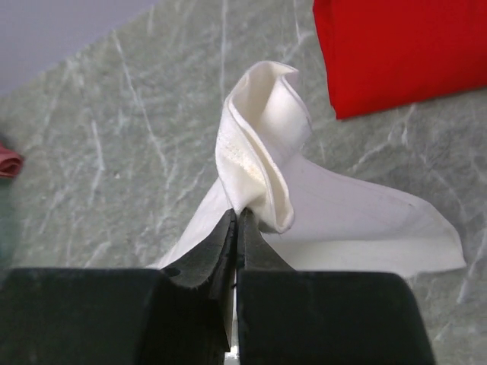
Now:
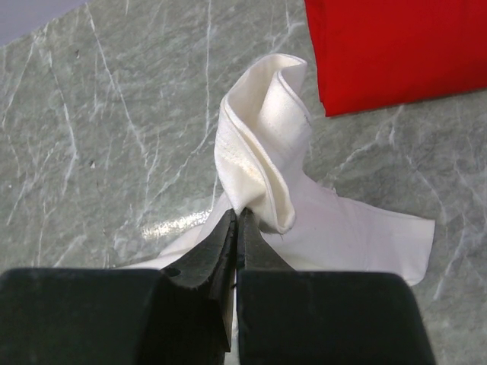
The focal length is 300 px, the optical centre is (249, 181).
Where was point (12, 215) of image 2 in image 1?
[45, 224]
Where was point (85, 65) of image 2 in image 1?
[112, 84]
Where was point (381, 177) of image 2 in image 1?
[395, 177]
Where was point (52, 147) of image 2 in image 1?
[81, 160]
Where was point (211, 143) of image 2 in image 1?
hidden
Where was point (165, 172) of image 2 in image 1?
[183, 179]
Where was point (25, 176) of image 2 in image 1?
[57, 187]
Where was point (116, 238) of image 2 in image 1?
[138, 244]
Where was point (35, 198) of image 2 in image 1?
[65, 208]
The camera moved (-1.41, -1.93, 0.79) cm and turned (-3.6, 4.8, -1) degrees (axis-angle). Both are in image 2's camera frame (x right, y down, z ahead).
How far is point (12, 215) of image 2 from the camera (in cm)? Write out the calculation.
Match in image 1: (45, 224)
Lens distortion: small
With the camera's turn undone = (45, 224) rotated by (3.6, -4.8, 1) degrees = (7, 203)
Shift in y = 203 − 215 = -12 px
Pixels from centre = 203 − 181 = 22 px
Depth = (focal length × move down − pixels from centre × move ahead) ÷ shift = (300 × (-1.93) − 22 × 0.79) ÷ (-12) = (-579 − 17.38) ÷ (-12) = -596.38 ÷ (-12) = 49.7 cm
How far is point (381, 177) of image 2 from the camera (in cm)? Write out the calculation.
Match in image 1: (395, 177)
Lens distortion: small
With the camera's turn undone = (395, 177) rotated by (3.6, -4.8, 1) degrees = (366, 161)
Shift in y = 161 − 177 = -16 px
Pixels from centre = 161 − 181 = -20 px
Depth = (focal length × move down − pixels from centre × move ahead) ÷ shift = (300 × (-1.93) − (-20) × 0.79) ÷ (-16) = (-579 − (-15.8)) ÷ (-16) = -563.2 ÷ (-16) = 35.2 cm
